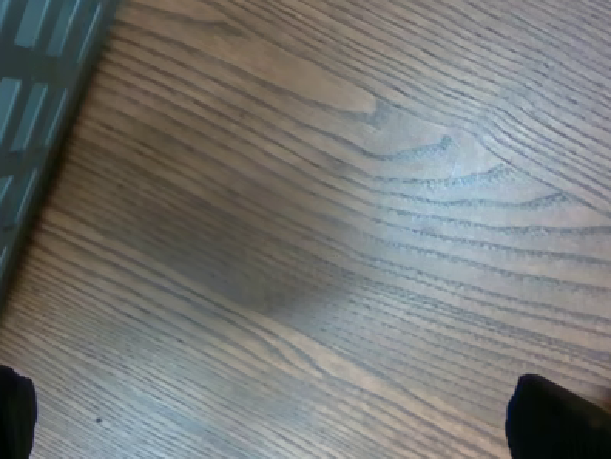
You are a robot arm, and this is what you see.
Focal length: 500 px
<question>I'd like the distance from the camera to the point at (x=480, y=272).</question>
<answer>0.258 meters</answer>
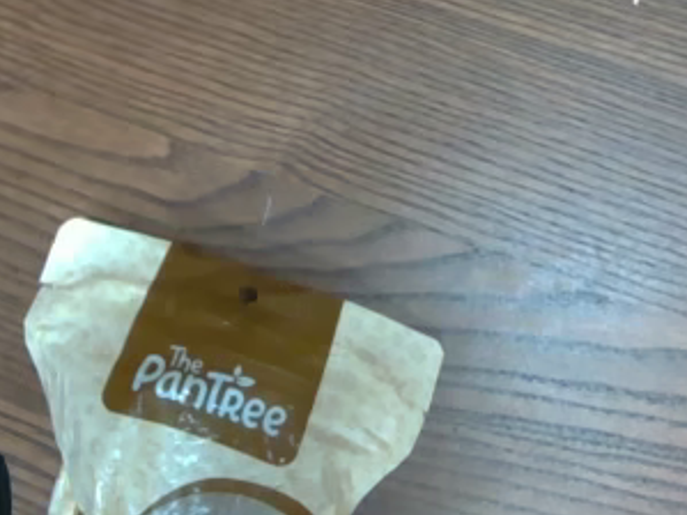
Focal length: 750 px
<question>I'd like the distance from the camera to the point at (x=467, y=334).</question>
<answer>0.296 meters</answer>
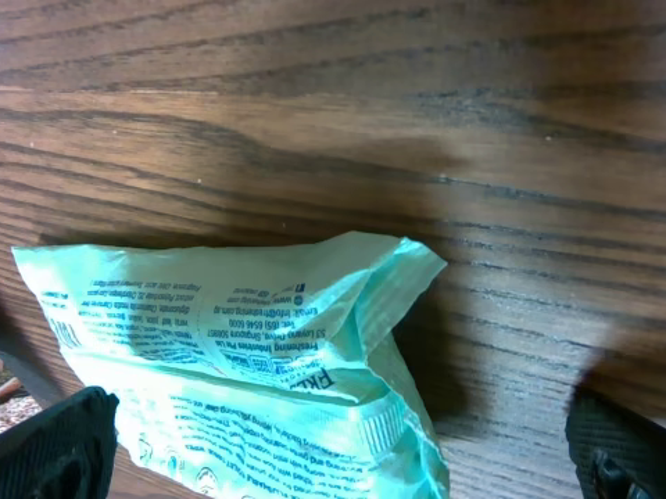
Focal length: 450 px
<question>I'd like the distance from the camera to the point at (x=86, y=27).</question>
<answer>0.103 meters</answer>
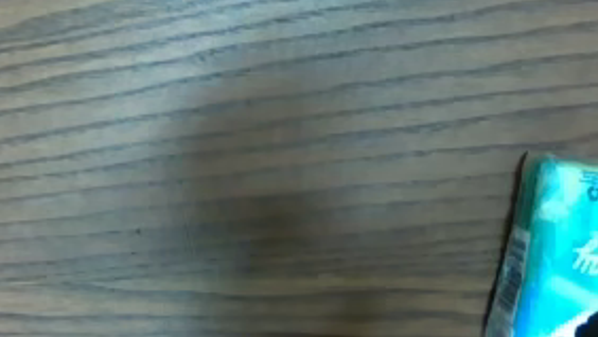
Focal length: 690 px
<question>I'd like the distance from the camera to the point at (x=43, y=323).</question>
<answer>0.262 meters</answer>
